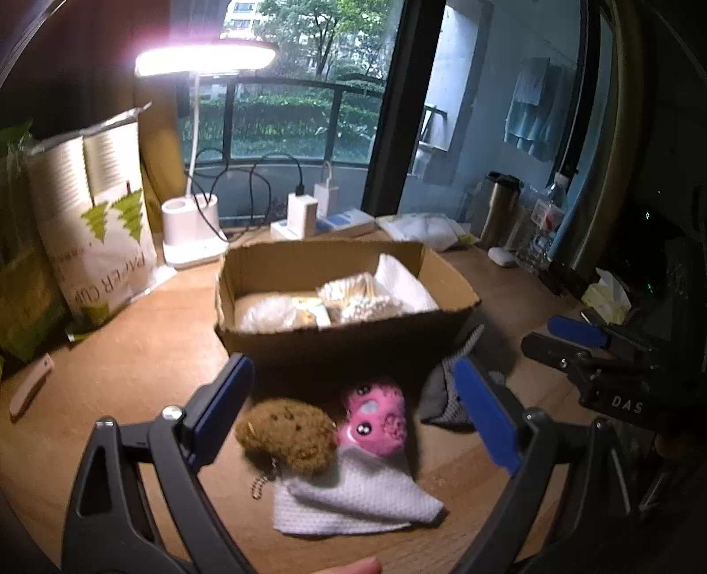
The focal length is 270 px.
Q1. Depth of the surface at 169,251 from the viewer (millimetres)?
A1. 335

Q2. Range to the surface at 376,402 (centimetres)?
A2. 20.1

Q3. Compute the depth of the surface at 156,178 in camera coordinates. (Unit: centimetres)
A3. 31.8

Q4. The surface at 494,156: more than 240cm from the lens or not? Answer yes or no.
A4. no

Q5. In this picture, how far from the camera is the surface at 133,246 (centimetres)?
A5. 23.4

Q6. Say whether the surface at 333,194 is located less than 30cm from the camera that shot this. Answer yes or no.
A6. no

